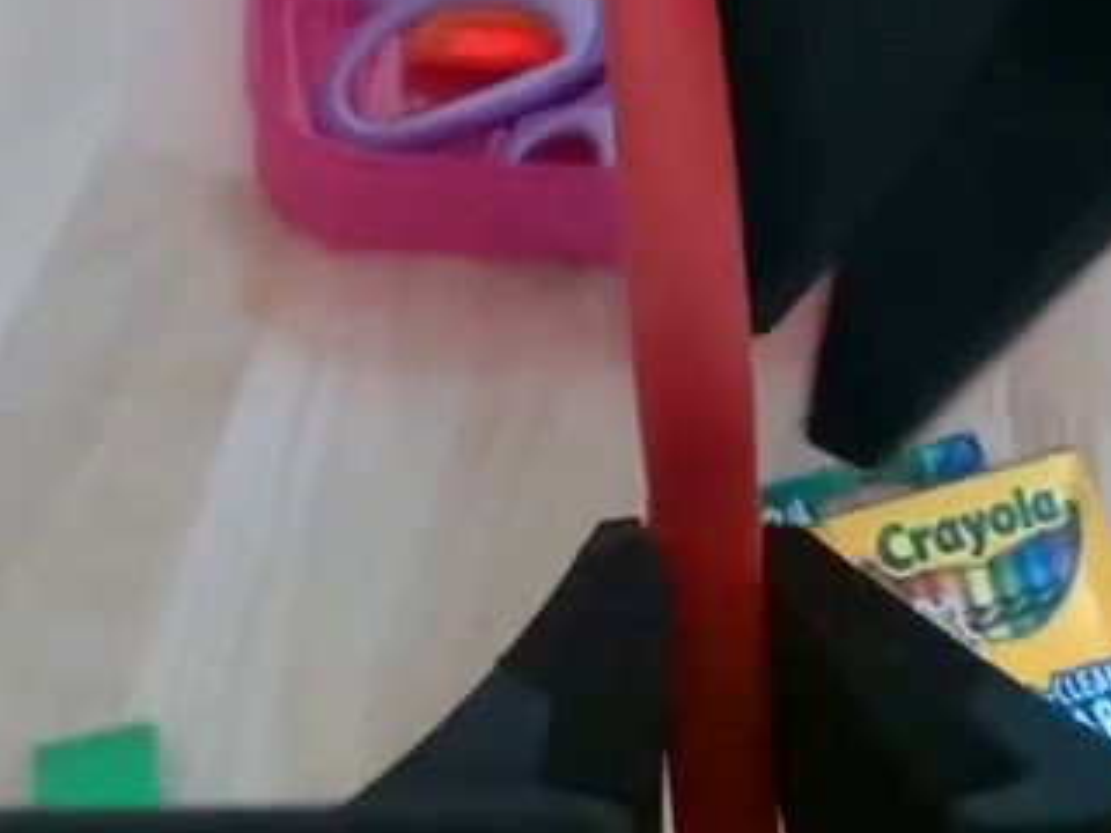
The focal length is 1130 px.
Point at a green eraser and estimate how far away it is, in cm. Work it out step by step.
Location: (92, 768)
Endpoints: (32, 765), (157, 765)
Span in the image = 157 − 32 = 125 px
Real span ≈ 2.0 cm
Distance from the camera = focal length × real span ÷ span in the image = 1130 × 2.0 ÷ 125 = 18.1 cm
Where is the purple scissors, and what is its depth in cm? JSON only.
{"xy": [546, 102], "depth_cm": 27.6}
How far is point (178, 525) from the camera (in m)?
0.218
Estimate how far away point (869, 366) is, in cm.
13.7
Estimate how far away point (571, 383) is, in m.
0.262
